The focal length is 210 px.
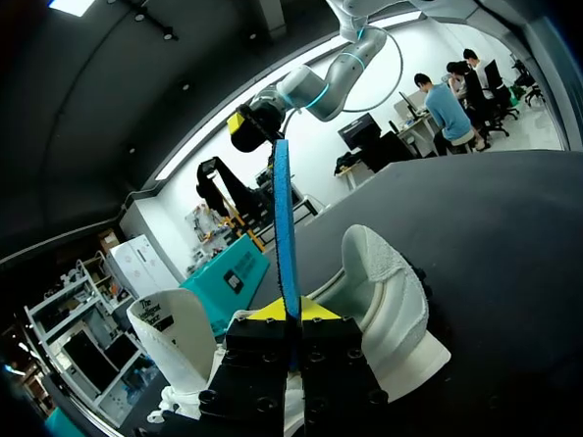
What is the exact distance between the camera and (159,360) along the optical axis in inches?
3.27

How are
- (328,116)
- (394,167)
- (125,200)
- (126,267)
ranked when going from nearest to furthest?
(328,116), (394,167), (126,267), (125,200)

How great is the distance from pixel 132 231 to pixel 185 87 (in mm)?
2622

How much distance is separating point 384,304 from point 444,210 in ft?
0.874

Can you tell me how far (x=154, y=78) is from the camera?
183.4cm

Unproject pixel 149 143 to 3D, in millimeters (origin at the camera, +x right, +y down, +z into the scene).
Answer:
(-2485, -1309, 2836)

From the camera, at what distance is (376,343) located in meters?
0.089

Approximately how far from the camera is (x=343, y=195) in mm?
3081

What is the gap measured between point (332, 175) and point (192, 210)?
2.445m

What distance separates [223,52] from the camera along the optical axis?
2273 mm

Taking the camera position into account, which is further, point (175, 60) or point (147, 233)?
point (147, 233)

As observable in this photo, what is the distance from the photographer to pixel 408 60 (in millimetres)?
2506

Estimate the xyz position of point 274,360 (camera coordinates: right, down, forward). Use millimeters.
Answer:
(-7, 55, 67)

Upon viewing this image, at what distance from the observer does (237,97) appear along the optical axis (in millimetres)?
2577

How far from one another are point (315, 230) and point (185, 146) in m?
2.904

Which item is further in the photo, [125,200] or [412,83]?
[125,200]

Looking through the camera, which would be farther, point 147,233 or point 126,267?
point 147,233

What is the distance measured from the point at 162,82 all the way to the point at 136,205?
81.63 inches

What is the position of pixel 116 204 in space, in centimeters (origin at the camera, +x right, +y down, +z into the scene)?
(-324.8, -26.2, 281.9)

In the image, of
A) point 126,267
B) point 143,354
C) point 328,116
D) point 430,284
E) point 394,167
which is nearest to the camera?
point 430,284

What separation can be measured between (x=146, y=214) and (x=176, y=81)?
2249 millimetres

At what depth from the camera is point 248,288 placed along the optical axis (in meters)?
0.522

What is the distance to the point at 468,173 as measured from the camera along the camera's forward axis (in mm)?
283
